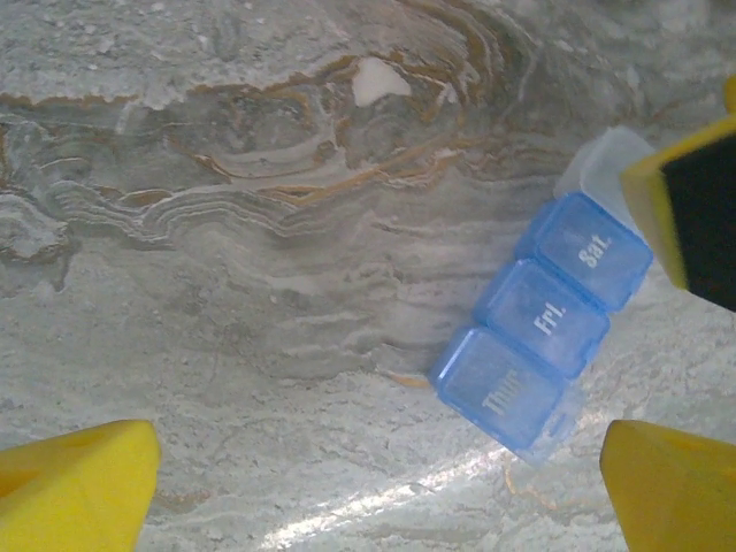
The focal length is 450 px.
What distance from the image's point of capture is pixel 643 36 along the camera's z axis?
0.601ft

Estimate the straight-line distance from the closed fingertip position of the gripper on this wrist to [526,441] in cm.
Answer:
7.7

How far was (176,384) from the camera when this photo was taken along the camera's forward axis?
6.23 inches

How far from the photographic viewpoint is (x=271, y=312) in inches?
6.41

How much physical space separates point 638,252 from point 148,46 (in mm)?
188

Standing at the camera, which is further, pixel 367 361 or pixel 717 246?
pixel 367 361

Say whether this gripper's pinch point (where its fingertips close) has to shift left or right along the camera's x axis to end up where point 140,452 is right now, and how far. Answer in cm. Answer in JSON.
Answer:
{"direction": "left", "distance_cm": 4.7}

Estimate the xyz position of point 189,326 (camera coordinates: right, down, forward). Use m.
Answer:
(-0.065, 0.017, 0.159)

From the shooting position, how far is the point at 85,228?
0.156 meters

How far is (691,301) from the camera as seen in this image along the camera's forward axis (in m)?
0.183

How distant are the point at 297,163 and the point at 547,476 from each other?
15.3 cm

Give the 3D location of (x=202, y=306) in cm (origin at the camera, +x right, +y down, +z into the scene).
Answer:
(-6.1, 1.1, 16.0)

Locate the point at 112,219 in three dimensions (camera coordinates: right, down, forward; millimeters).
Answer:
(-92, -20, 157)

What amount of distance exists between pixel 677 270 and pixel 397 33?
127 mm

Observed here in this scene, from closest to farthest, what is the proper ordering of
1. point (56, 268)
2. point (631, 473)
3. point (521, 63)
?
1. point (631, 473)
2. point (56, 268)
3. point (521, 63)

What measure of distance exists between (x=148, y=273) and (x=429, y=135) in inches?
4.49

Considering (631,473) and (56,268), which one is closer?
(631,473)

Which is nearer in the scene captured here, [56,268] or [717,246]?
[717,246]

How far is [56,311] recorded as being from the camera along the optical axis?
0.154 meters

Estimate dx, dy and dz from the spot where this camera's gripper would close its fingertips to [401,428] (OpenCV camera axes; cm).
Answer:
(0.9, 2.1, 7.5)

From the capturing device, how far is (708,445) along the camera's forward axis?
0.077 metres

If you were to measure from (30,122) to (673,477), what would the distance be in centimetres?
20.5

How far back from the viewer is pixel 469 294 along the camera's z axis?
17.2 cm

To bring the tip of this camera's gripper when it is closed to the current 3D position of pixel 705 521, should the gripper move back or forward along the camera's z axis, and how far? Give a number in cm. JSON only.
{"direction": "back", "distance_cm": 2.7}

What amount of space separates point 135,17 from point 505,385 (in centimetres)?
18.2

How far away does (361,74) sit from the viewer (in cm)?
16.9

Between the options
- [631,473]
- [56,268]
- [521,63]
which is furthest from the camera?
[521,63]
